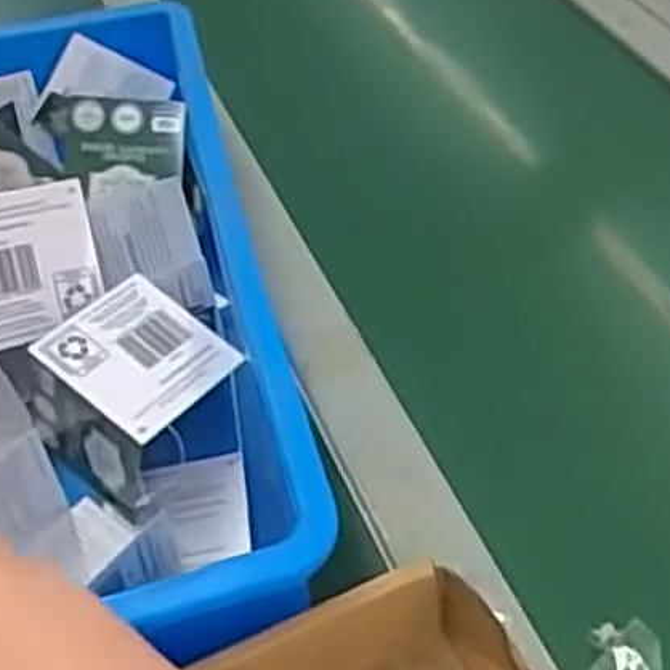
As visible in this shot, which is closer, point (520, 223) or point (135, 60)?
point (135, 60)

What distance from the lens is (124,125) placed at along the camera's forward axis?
1.820 feet

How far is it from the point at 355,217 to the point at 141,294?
1782 millimetres

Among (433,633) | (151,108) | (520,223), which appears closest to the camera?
(433,633)

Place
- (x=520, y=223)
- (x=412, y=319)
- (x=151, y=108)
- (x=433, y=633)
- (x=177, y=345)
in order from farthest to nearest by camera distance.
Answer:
(x=412, y=319)
(x=520, y=223)
(x=151, y=108)
(x=177, y=345)
(x=433, y=633)

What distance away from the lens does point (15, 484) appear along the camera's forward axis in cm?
45.0

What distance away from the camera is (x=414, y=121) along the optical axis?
78.99 inches

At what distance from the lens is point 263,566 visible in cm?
36.9

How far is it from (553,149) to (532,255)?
1.039 ft

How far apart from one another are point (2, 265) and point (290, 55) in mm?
1559

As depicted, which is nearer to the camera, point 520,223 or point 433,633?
point 433,633

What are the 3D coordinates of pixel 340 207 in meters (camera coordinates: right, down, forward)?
(0.014, -0.286, 2.238)

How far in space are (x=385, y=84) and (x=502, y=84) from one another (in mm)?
268

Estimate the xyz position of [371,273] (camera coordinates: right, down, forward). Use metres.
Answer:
(0.085, -0.149, 2.358)

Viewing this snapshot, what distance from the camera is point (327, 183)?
2.21 meters

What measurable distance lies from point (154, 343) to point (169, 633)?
14.4cm

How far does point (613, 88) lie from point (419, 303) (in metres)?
0.89

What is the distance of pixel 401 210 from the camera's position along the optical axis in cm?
217.1

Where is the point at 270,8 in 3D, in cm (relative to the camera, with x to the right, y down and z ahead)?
(-12.1, -60.7, 184.2)

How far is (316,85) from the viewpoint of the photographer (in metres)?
2.00

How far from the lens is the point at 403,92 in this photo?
1902 mm

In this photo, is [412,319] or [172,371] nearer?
[172,371]

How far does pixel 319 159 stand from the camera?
2185mm
